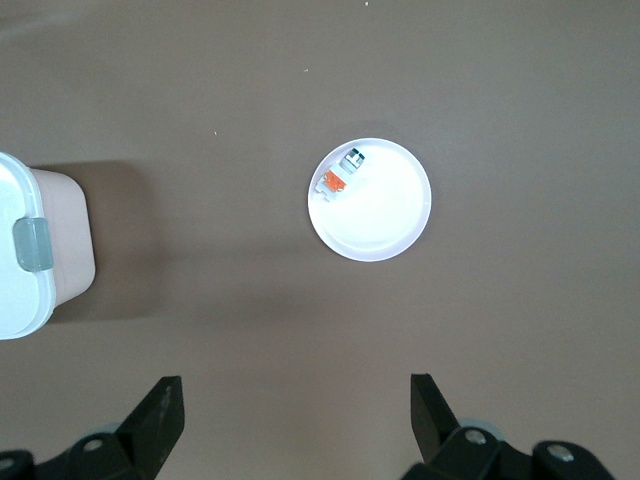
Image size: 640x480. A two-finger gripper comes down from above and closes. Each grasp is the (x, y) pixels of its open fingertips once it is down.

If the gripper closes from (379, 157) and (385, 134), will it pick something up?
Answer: Yes

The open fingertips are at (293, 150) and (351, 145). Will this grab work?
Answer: No

